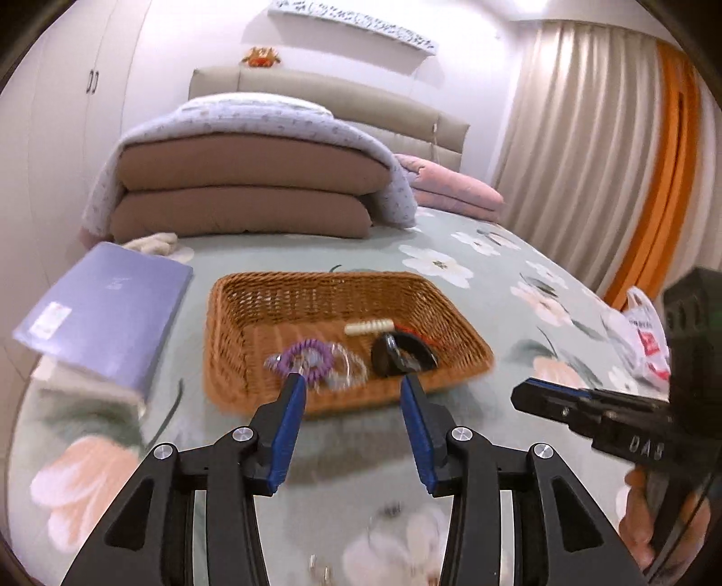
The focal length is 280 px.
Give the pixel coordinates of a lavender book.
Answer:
(113,306)

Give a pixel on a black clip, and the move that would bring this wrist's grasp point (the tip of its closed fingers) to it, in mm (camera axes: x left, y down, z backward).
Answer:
(400,356), offset (-45, 13, -143)

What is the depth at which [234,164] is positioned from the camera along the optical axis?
1.553 ft

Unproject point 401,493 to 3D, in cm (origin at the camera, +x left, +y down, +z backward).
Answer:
(-4.1, 16.2, -20.3)

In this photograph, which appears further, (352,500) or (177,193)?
(177,193)

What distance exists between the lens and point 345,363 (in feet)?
0.914

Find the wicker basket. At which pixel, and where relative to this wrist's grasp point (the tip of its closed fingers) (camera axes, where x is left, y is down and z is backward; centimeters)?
[225, 342], offset (12.2, -0.3, -11.0)

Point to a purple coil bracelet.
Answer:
(304,358)

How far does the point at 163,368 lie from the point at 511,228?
236.4cm

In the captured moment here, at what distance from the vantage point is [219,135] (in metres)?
0.434

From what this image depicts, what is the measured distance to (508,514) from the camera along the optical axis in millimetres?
186

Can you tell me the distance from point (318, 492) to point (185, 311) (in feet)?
0.936

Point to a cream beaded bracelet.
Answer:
(368, 327)

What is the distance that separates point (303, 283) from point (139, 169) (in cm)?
44.4

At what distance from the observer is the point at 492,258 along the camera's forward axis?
83.8 centimetres

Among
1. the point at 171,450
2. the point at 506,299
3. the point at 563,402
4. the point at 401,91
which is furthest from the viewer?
the point at 401,91

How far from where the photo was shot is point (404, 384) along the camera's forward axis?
11.7 cm

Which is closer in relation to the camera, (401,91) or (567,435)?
(567,435)

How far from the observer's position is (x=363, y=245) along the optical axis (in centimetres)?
65.0

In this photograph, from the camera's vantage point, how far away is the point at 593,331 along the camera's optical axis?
1.915 feet

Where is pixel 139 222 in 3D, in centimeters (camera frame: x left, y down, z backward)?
(44.8, -17.9, -42.9)

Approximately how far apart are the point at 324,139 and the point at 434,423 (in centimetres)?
62.3
